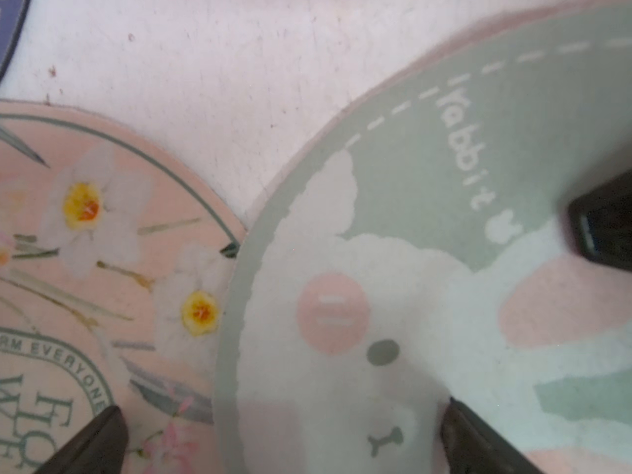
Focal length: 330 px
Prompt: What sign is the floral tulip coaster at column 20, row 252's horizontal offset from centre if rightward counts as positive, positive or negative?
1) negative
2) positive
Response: 1) negative

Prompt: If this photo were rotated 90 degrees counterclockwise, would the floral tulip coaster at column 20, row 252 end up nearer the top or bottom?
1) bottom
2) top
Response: 1) bottom

